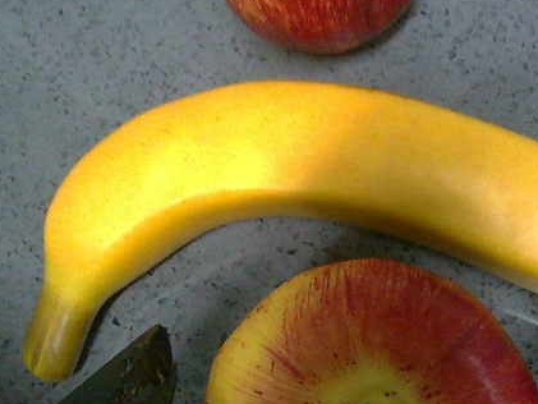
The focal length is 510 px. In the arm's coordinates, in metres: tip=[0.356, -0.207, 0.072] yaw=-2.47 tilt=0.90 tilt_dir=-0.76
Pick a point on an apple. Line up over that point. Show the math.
Apple: pixel (372, 398)
Spot straight below the gripper: (372, 331)
Error right in the picture ≈ 0.000 m
Error up in the picture ≈ -0.013 m
Picture right, in the arm's axes = (cos(yaw), sin(yaw)) = (cos(-2.47), sin(-2.47)) = (-0.783, -0.622)
Picture up, in the arm's axes = (-sin(yaw), cos(yaw)) = (0.622, -0.783)
Move = error right × picture right + error up × picture up = 0.000 × (-0.783, -0.622) + (-0.013) × (0.622, -0.783) = (-0.008, 0.010) m
Target = tip + move = (0.356, -0.207) + (-0.008, 0.010) = (0.348, -0.197) m
Length of the move = √((-0.008)² + 0.010²) = 0.013 m
Already lined up (within 0.02 m)? 0.013 < 0.02, so yes
